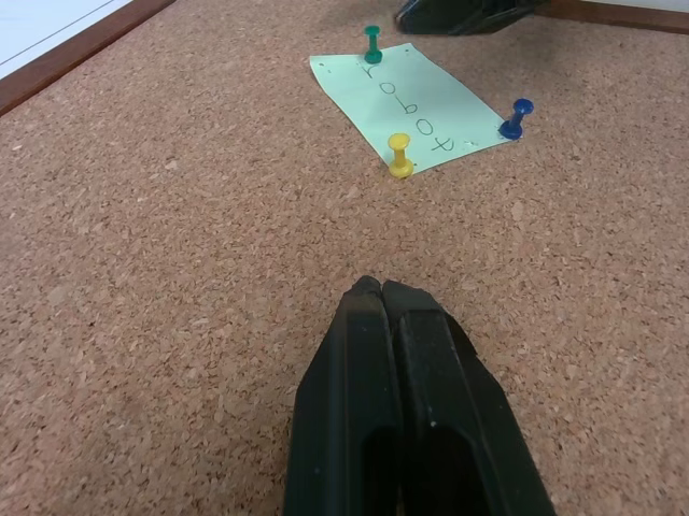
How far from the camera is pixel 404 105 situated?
0.160 m

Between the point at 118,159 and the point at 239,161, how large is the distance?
41mm

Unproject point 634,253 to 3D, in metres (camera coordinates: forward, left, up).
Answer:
(0.116, -0.080, 0.002)

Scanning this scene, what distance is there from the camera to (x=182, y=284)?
11.1 centimetres

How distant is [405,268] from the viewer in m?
0.114

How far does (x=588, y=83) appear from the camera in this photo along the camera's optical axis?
0.556ft

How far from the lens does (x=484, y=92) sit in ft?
0.545

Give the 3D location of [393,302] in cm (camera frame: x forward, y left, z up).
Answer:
(8.7, -1.0, -0.8)

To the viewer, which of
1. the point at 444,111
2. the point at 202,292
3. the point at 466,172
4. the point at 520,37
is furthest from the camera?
the point at 520,37

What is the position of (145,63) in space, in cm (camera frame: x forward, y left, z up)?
(18.1, 8.6, 8.5)

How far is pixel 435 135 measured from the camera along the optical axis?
0.149 metres

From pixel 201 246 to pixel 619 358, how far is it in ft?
0.357

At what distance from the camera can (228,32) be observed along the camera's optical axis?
0.198 m

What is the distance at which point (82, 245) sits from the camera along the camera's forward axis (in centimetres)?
11.9

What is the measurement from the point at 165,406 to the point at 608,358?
3.97 inches

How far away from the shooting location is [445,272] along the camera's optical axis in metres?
0.113

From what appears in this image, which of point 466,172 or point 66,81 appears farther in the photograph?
point 66,81

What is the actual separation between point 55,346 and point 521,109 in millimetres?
150

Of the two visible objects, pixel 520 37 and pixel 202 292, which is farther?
pixel 520 37

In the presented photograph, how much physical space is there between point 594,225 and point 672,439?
0.059 metres

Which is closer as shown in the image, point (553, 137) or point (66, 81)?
point (553, 137)

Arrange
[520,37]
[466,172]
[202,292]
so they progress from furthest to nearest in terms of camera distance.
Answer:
[520,37] → [466,172] → [202,292]

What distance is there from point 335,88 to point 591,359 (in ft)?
0.426
